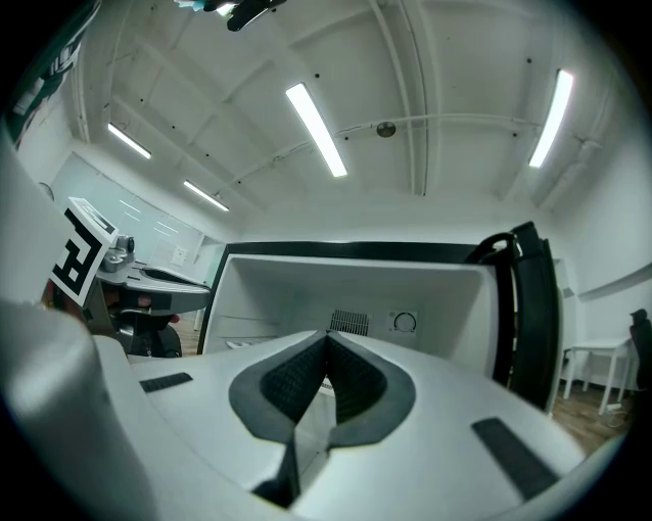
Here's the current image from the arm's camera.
[request] Find the distance between the point at (412, 337) and the camera. I need it in metres. Reply in plain English.
[reply] The camera is 0.27 m from the point at (412, 337).
[request] Looking at this photo, what's the depth of the point at (406, 180)? I need it in metres. Reply in plain English.
[reply] Depth: 2.43 m.
[request] The point at (421, 267) from the point at (247, 161), distance? I need it in metres. Reply in plain English.
[reply] Approximately 3.74 m.
[request] does the point at (434, 291) exceed 0.3 m in distance from the camera
Write 1 for yes and 0 for no.
[reply] 0
[request] Now find how far the point at (434, 291) is from the point at (230, 199). I need it in metres. Reply in plain English.
[reply] Around 5.13 m.
[request] In the actual world, the point at (189, 261) is how far from the point at (406, 180)? I need it in metres. Reply in plain English.
[reply] Around 5.64 m.
